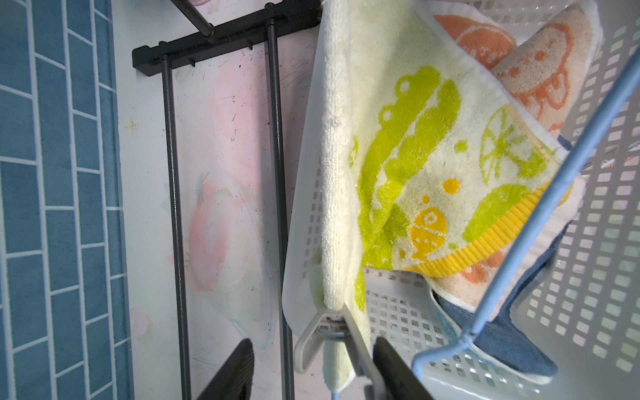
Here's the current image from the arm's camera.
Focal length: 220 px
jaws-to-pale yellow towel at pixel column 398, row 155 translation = right 74 mm, up 43 mm, forward 133 mm
